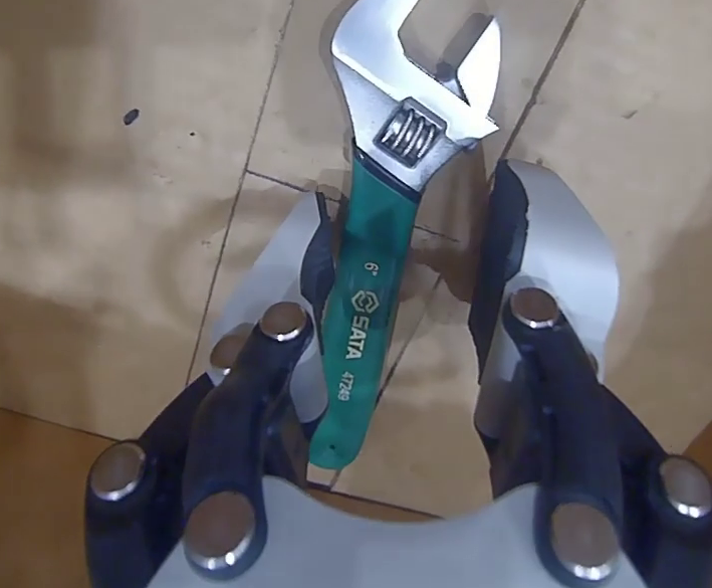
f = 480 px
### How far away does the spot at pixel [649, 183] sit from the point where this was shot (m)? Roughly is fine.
0.11

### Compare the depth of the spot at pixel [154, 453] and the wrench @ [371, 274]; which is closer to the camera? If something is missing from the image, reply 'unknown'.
spot at pixel [154, 453]

